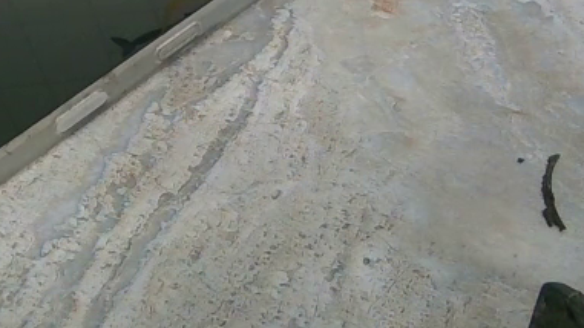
<question>If this photo were mirrored left to right, would the cased phone end up on the left half?
[a] yes
[b] no</question>
<answer>b</answer>
<question>If I slice the image with a vertical cut through the gripper, which piece, left or right, would contain the cased phone?
[a] left
[b] right</question>
<answer>a</answer>
